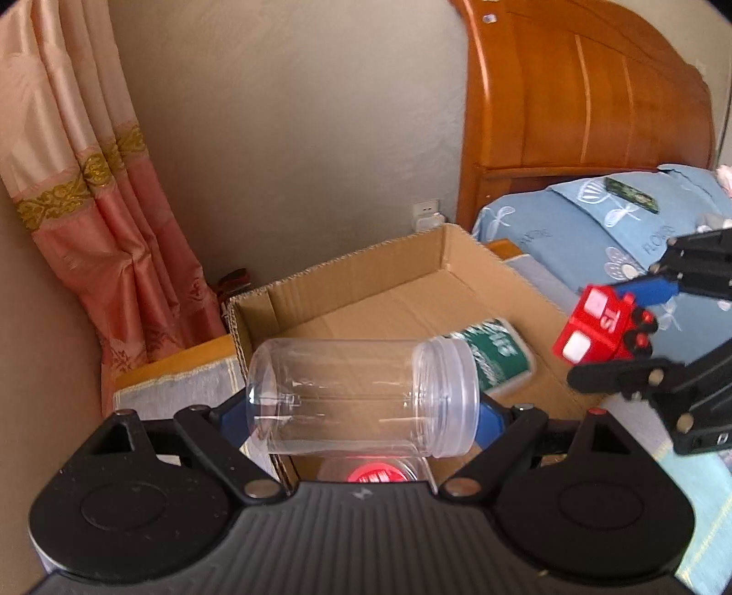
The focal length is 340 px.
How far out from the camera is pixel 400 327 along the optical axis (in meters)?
0.34

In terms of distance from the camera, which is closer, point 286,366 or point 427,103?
point 286,366

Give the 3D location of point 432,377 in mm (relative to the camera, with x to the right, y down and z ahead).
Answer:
(25, 25, 117)

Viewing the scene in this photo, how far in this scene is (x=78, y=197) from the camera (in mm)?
322

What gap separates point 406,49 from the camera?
2.047ft

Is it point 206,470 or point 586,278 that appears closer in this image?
point 206,470

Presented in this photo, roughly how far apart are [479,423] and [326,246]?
855mm

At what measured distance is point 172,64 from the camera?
1.596 ft

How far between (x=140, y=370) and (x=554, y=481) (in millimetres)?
397

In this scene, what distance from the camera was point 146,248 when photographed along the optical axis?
0.45 m

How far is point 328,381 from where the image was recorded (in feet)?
0.38

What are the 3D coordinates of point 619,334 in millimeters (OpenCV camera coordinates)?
(122, 12, 128)

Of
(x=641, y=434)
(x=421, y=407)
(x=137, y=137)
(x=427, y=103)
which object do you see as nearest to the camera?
(x=421, y=407)

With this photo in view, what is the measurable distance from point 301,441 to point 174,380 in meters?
0.26

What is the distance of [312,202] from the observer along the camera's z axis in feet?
2.72

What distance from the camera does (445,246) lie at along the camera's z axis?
0.38 m

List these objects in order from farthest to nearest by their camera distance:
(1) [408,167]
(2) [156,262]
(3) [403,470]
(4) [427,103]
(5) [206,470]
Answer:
(1) [408,167], (4) [427,103], (2) [156,262], (3) [403,470], (5) [206,470]

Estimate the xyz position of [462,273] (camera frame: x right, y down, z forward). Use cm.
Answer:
(11.2, -3.9, 37.2)

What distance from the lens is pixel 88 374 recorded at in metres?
0.47

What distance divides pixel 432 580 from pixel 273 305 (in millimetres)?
293

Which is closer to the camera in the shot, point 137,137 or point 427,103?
point 137,137

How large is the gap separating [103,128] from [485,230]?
795mm

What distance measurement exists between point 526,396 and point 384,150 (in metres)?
0.72
